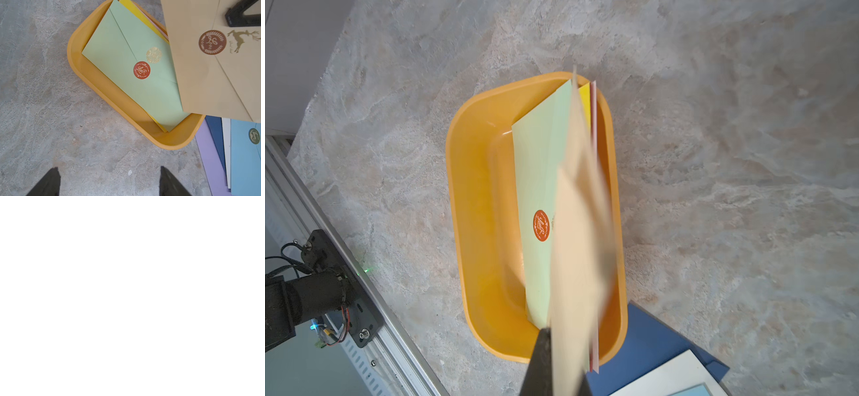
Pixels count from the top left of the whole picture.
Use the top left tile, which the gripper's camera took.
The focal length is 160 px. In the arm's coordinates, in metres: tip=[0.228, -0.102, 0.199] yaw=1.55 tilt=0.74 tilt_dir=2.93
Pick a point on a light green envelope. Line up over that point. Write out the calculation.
Light green envelope: pixel (134, 82)
Spot straight below the gripper: (92, 142)
Gap right in the image ≈ 0.072 m
Gap up in the image ≈ 0.099 m
Image right, in the arm's axes = (cos(yaw), sin(yaw)) = (cos(1.55), sin(1.55)) = (0.021, 1.000)
Image up, in the arm's axes = (-sin(yaw), cos(yaw)) = (-1.000, 0.021)
Move = gap right × image right + gap up × image up = 0.072 × (0.021, 1.000) + 0.099 × (-1.000, 0.021) = (-0.097, 0.074) m
New position = tip + move = (0.228, -0.102) + (-0.097, 0.074) = (0.131, -0.028) m
Distance to move = √((-0.097)² + 0.074²) = 0.122 m
Lined up to begin with (within 0.02 m)? 0.122 ≥ 0.02, so no
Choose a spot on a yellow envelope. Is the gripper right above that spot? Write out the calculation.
Yellow envelope: pixel (132, 7)
Spot straight below the gripper: (92, 142)
Gap right in the image ≈ 0.055 m
Gap up in the image ≈ 0.205 m
Image right, in the arm's axes = (cos(yaw), sin(yaw)) = (cos(1.55), sin(1.55)) = (0.021, 1.000)
Image up, in the arm's axes = (-sin(yaw), cos(yaw)) = (-1.000, 0.021)
Move = gap right × image right + gap up × image up = 0.055 × (0.021, 1.000) + 0.205 × (-1.000, 0.021) = (-0.204, 0.059) m
New position = tip + move = (0.228, -0.102) + (-0.204, 0.059) = (0.024, -0.043) m
Distance to move = √((-0.204)² + 0.059²) = 0.212 m
Lined up (within 0.02 m)? 0.212 ≥ 0.02, so no
